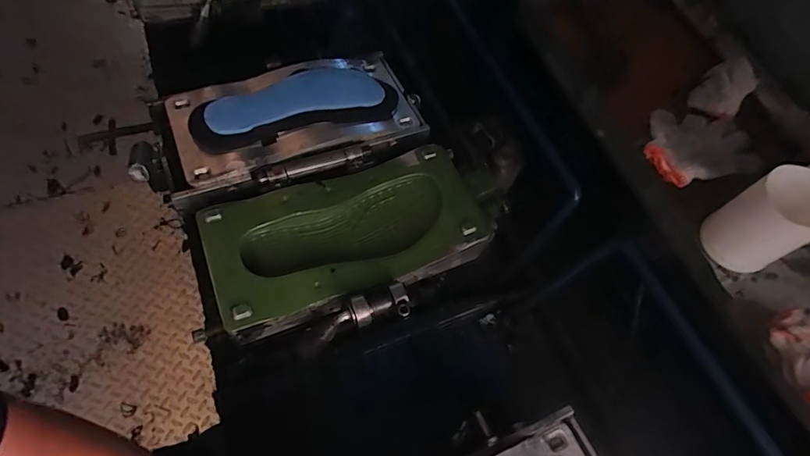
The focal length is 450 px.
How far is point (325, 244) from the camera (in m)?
0.550
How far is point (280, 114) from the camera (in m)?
0.607
